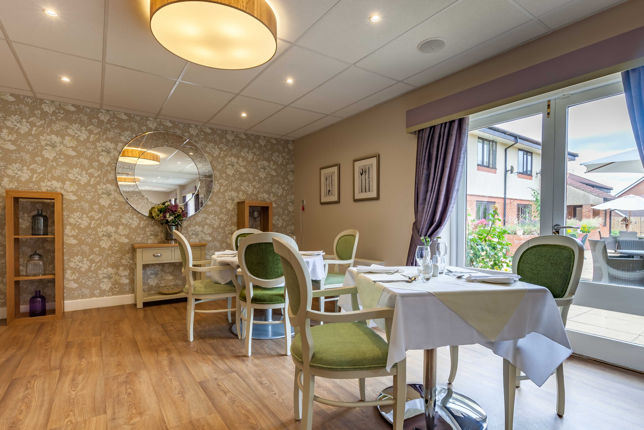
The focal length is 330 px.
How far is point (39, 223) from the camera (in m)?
3.822
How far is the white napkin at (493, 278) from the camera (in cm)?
175.5
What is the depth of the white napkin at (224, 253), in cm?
356.4
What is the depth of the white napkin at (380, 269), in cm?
206.2
